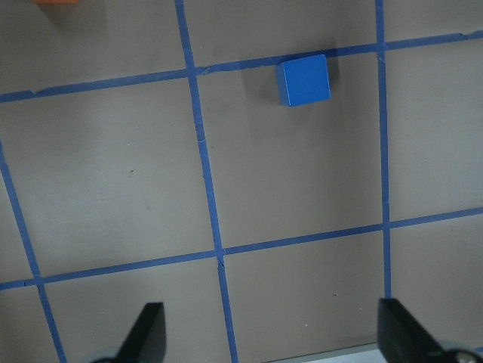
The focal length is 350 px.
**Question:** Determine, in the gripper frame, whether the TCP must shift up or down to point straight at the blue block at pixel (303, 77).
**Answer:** Go up.

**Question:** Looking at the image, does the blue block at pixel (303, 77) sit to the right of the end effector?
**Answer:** yes

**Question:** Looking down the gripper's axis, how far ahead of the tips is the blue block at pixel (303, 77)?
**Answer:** Estimated 252 mm.

